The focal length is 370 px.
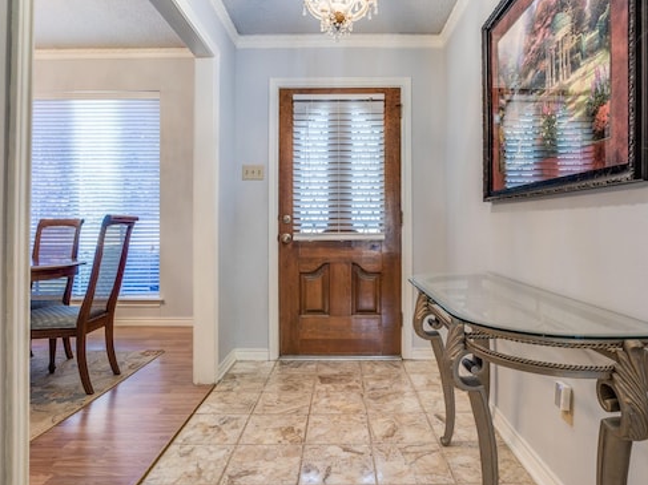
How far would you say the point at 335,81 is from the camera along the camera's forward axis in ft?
9.07

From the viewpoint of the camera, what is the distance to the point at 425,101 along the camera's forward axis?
274 centimetres

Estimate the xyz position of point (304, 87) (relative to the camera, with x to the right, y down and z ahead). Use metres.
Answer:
(-0.14, -1.17, 2.79)

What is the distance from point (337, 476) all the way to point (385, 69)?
2594mm

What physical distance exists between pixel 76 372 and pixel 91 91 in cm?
257

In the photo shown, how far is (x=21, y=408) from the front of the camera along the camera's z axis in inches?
39.7

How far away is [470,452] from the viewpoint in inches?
64.9

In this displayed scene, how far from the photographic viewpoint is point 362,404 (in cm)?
215

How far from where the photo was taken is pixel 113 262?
254cm

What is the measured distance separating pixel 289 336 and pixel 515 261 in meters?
1.81

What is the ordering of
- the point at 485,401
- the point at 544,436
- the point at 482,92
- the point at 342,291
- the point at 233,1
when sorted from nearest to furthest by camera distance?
the point at 485,401 → the point at 544,436 → the point at 482,92 → the point at 233,1 → the point at 342,291

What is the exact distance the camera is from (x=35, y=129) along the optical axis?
12.4 ft

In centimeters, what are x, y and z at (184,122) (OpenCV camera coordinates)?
(-132, -115, 363)

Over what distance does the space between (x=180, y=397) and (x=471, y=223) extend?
201cm

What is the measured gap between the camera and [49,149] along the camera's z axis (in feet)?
12.3

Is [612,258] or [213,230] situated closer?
[612,258]

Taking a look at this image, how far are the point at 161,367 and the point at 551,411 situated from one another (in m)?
2.47

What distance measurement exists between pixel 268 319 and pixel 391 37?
7.59 feet

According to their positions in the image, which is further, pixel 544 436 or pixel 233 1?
pixel 233 1

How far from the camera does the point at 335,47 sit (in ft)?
9.09

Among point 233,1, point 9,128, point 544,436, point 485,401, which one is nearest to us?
point 9,128

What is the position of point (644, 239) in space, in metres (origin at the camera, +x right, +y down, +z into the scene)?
(0.83, -0.01, 0.90)

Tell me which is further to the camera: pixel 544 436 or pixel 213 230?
pixel 213 230
